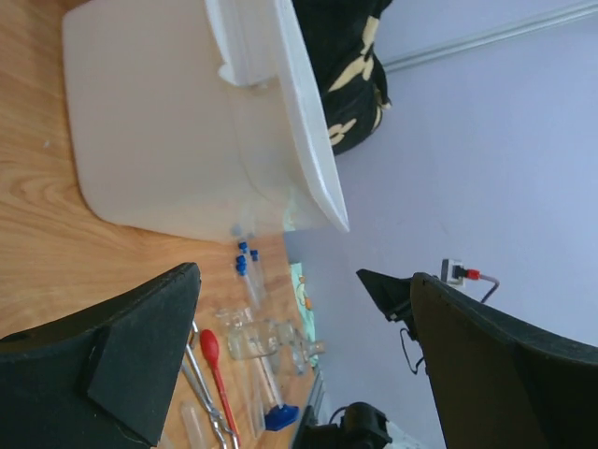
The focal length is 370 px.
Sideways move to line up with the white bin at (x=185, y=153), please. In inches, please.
3in to the left, approximately.
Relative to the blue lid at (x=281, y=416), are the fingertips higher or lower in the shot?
In the shot, the fingertips appear higher than the blue lid at (x=281, y=416).
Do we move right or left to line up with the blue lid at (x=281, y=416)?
The answer is left.
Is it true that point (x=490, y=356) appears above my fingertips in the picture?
No.
